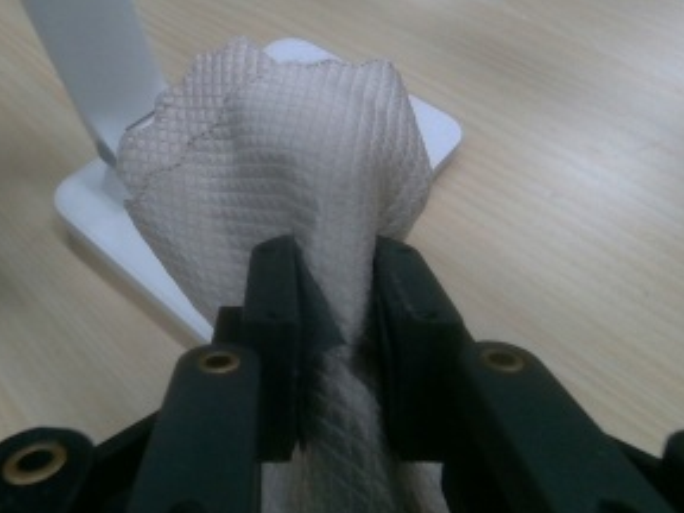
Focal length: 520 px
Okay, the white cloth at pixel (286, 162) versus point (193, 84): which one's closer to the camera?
It looks like the white cloth at pixel (286, 162) is nearer.
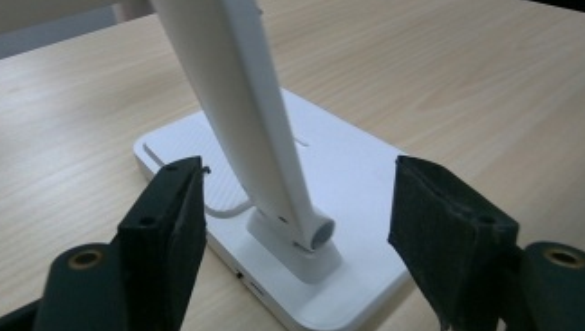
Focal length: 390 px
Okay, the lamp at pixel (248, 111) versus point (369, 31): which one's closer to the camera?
It looks like the lamp at pixel (248, 111) is nearer.
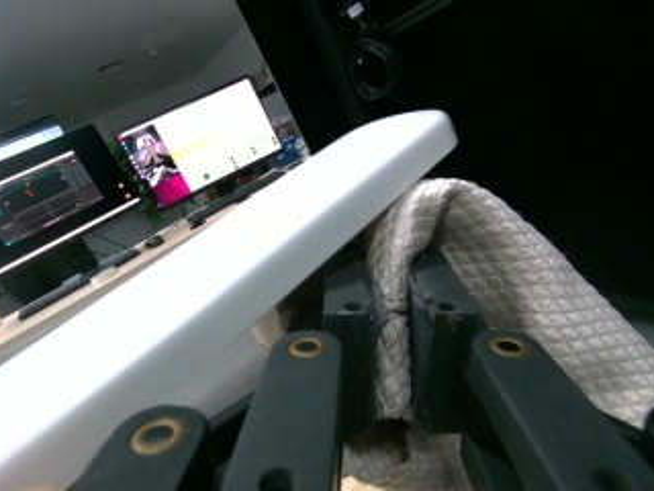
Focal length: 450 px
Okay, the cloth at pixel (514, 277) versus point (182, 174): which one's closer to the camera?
It looks like the cloth at pixel (514, 277) is nearer.
